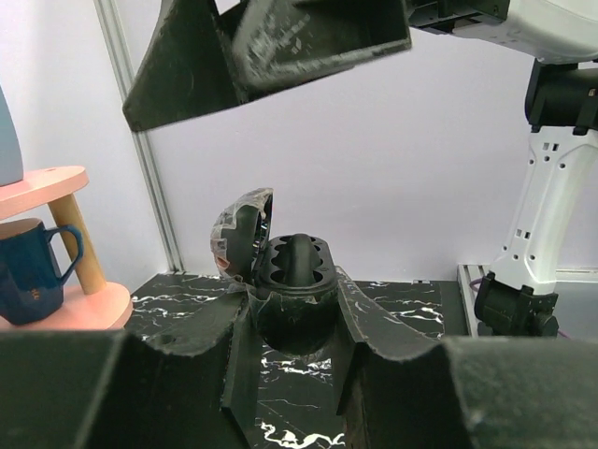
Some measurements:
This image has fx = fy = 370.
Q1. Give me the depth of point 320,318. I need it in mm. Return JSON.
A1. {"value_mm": 106}

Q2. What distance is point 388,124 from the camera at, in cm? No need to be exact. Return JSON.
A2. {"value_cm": 73}

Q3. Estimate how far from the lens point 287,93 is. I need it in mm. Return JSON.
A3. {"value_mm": 764}

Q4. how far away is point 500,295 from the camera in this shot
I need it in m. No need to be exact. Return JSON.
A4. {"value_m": 0.46}

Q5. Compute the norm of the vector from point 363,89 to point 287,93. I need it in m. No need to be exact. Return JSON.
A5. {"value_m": 0.16}

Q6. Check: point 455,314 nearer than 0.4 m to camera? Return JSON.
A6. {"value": false}

